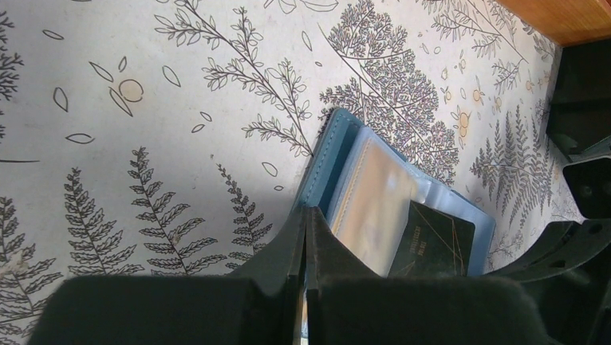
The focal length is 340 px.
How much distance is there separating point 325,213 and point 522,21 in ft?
0.820

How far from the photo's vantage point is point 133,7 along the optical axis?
11.1cm

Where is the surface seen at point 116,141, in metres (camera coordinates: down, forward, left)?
(-0.010, 0.110, 0.060)

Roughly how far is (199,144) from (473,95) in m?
0.195

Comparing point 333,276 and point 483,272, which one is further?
point 483,272

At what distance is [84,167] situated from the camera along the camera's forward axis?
0.347 ft

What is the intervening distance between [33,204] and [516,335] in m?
0.119

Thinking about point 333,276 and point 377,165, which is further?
point 377,165

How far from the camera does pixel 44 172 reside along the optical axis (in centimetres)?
10.0

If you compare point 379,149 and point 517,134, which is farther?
point 517,134

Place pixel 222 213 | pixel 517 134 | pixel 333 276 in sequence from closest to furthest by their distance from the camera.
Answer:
pixel 333 276 < pixel 222 213 < pixel 517 134

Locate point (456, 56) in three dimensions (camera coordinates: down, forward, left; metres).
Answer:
(-0.076, 0.220, -0.099)

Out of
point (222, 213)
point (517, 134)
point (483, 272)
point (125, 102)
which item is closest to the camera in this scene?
point (125, 102)

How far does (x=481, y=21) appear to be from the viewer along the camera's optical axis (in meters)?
0.237

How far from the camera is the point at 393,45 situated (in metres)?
0.184

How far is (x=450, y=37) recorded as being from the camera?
215 millimetres

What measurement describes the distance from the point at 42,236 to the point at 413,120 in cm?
17.6

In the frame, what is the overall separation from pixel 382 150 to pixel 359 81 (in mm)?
37

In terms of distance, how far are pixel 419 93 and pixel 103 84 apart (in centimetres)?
16.1

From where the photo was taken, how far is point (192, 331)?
30 millimetres

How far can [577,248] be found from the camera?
0.189m

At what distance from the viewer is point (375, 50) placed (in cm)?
17.6

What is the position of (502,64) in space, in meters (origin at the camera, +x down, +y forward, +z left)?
(-0.082, 0.257, -0.151)
